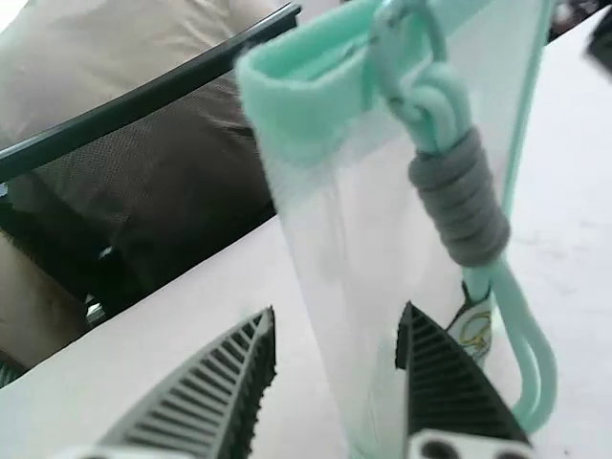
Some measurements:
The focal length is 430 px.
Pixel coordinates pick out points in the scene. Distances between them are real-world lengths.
(1) Distance, the spot at 189,278 to the spot at 169,312? Answer in a sentence.
Solution: Taking depth into account, the spot at 189,278 and the spot at 169,312 are 46 mm apart.
(2) Please compute the straight-line distance between the spot at 217,355 and the spot at 172,352. Answer in a sentence.
Solution: A straight line from the spot at 217,355 to the spot at 172,352 would be 294 mm long.
(3) Distance of the spot at 536,201 relative to the spot at 539,234? Answer in a sentence.
Solution: The distance from the spot at 539,234 to the spot at 536,201 is 40 mm.
(4) Quick one: depth of the spot at 536,201? Answer in a sentence.
Solution: The camera is separated from the spot at 536,201 by 332 mm.
(5) What distance separates the spot at 174,395 from the camera? Answer in a sentence.
Solution: The range from the camera to the spot at 174,395 is 88 mm.
(6) The spot at 539,234 or the spot at 169,312, farther from camera? Answer in a sentence.
Solution: Of the pair the spot at 539,234 and the spot at 169,312, the one farther out is the spot at 169,312.
